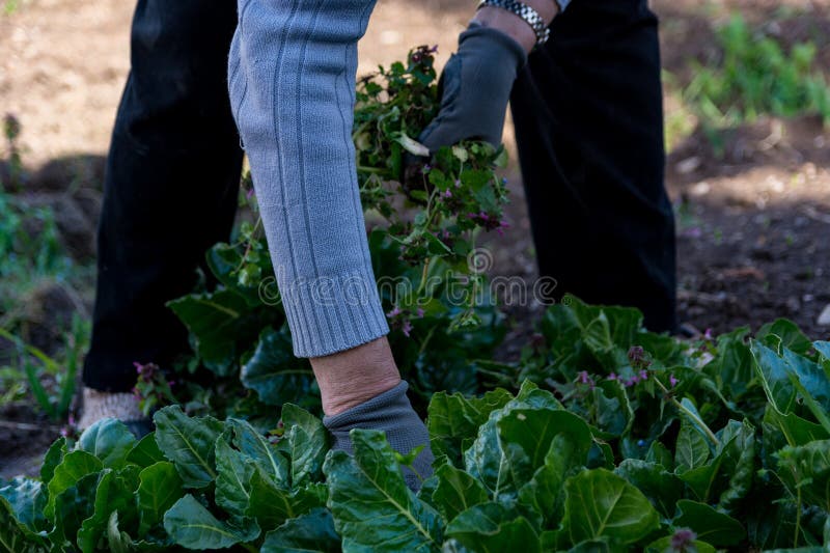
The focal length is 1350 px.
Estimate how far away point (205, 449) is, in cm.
115.5
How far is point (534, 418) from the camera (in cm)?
102.0
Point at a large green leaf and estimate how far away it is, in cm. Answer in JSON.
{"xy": [378, 500], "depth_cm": 101.2}
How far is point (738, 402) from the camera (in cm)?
127.4
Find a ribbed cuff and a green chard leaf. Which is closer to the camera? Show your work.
Ribbed cuff: pixel (333, 312), depth ≈ 110.6 cm
Green chard leaf: pixel (606, 508), depth ≈ 96.8 cm
Depths: 96.8 < 110.6
Answer: green chard leaf
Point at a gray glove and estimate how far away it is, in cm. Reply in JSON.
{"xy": [475, 88], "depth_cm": 127.2}
